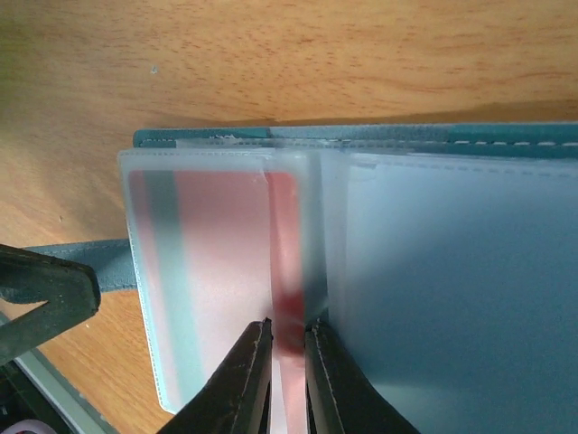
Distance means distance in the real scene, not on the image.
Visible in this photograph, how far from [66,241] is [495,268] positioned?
0.197 meters

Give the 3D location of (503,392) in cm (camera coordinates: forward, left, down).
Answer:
(6.5, -4.0, 3.3)

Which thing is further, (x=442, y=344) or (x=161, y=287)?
(x=161, y=287)

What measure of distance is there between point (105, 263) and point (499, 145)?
0.410 ft

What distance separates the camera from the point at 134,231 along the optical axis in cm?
11.0

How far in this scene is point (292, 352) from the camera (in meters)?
0.094

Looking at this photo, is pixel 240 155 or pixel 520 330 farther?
pixel 240 155

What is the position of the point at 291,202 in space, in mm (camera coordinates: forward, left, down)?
(83, -1, -3)

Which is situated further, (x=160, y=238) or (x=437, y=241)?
(x=160, y=238)

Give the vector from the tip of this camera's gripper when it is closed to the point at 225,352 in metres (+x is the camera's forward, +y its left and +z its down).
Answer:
(0.010, 0.019, 0.007)

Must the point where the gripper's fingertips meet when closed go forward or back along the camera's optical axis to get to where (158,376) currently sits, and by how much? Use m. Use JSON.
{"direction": "forward", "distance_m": 0.028}

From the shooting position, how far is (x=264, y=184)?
8.5 centimetres

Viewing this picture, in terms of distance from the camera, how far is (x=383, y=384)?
79 millimetres

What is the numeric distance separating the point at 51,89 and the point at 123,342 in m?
0.122

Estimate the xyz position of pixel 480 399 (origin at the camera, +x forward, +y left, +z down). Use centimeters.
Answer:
(6.8, -3.8, 3.6)

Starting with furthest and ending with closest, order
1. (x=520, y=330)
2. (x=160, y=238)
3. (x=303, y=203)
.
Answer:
(x=160, y=238), (x=303, y=203), (x=520, y=330)

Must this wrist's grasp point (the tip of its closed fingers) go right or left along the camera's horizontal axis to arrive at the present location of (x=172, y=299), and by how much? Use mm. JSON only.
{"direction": "left", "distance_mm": 36}

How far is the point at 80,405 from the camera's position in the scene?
0.857 ft

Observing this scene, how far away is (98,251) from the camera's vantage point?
0.129m

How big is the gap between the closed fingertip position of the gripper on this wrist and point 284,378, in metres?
0.012

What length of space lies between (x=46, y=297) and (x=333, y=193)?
99mm

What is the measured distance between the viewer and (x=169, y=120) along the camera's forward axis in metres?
0.113

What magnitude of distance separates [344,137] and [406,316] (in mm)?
40

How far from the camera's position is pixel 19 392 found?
11.26 inches

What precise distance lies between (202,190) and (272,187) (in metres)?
0.022

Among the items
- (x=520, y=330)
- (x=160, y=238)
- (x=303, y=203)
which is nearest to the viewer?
(x=520, y=330)

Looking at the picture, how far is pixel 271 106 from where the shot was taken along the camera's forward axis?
8.9 centimetres
